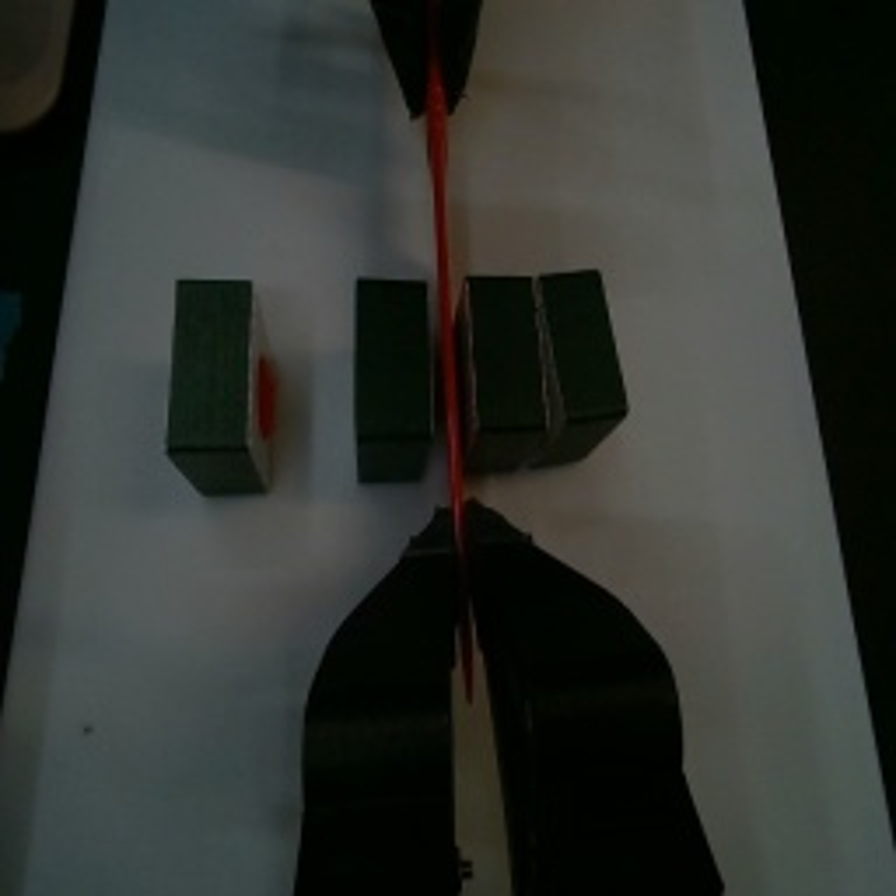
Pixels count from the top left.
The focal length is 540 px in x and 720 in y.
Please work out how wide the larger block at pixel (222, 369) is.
approximately 0.028m
